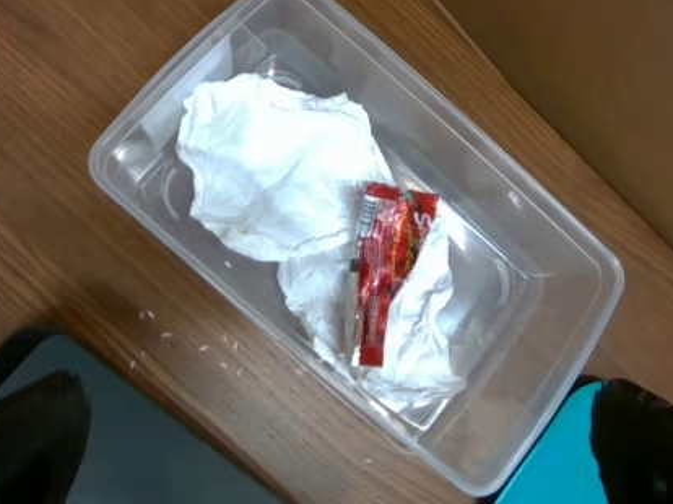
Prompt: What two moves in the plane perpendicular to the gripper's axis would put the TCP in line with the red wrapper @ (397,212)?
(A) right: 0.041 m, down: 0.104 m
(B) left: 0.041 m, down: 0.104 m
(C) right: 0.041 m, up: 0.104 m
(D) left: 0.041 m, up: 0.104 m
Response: A

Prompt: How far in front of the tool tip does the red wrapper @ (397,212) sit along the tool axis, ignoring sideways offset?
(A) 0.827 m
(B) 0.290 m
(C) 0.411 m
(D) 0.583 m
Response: B

